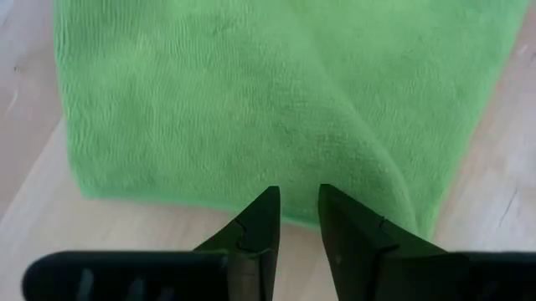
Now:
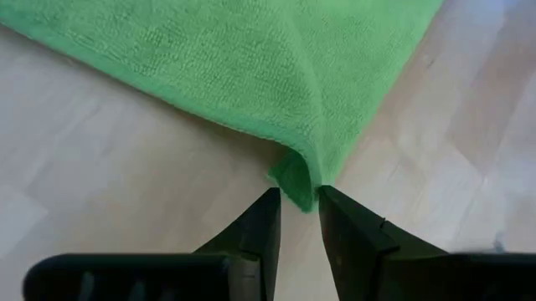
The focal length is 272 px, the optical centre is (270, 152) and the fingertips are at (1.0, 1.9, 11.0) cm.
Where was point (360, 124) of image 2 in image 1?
[445, 177]
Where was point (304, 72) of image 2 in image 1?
[363, 139]
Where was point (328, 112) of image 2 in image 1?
[402, 172]
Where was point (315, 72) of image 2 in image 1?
[377, 135]
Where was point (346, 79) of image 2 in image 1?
[416, 129]
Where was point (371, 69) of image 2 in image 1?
[446, 108]
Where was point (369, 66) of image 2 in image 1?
[443, 105]
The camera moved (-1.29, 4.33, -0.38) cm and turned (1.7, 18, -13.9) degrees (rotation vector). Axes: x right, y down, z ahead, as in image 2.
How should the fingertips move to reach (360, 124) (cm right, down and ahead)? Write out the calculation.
Match in image 1: (445, 177)
Lens distortion: small
Corrected for the turn = (445, 177) rotated by (-1.7, -18, 13.9) degrees = (333, 208)
Disparity in y = 208 − 124 = 84 px
Pixels from centre = 208 − 152 = 56 px
Depth = (focal length × move down − pixels from centre × move ahead) ÷ disparity = (272 × 4.33 − 56 × (-0.38)) ÷ 84 = (1177.76 − (-21.28)) ÷ 84 = 1199.04 ÷ 84 = 14.3 cm
Right of the camera = (x − centre x) × depth ÷ focal length = (360 − 270) × 14.3 ÷ 272 = 4.7 cm
Down from the camera = (y − centre y) × depth ÷ focal length = (124 − 152) × 14.3 ÷ 272 = -1.5 cm
From the fingertips = (right, down, depth) − fingertips = (4.7, -1.5, 14.3) − (1.0, 1.9, 11.0) = (3.7, -3.4, 3.3) cm
Between the fingers? no
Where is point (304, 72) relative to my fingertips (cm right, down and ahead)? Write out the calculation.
Match in image 1: (363, 139)
Lens distortion: small
Corrected for the turn = (363, 139) rotated by (-1.7, -18, 13.9) degrees = (274, 159)
Disparity in y = 159 − 72 = 87 px
Pixels from centre = 159 − 152 = 7 px
Depth = (focal length × move down − pixels from centre × move ahead) ÷ disparity = (272 × 4.33 − 7 × (-0.38)) ÷ 87 = (1177.76 − (-2.66)) ÷ 87 = 1180.42 ÷ 87 = 13.6 cm
Right of the camera = (x − centre x) × depth ÷ focal length = (304 − 270) × 13.6 ÷ 272 = 1.7 cm
Down from the camera = (y − centre y) × depth ÷ focal length = (72 − 152) × 13.6 ÷ 272 = -4.0 cm
From the fingertips = (right, down, depth) − fingertips = (1.7, -4.0, 13.6) − (1.0, 1.9, 11.0) = (0.7, -5.9, 2.6) cm
Between the fingers? no
